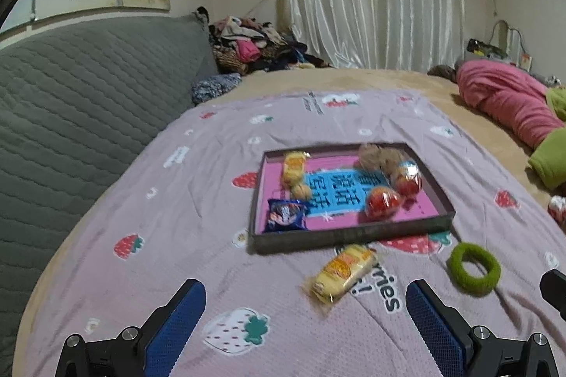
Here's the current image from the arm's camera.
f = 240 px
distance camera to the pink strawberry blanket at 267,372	19.8 cm
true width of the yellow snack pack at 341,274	3.9 cm
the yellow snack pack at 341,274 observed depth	26.4 cm
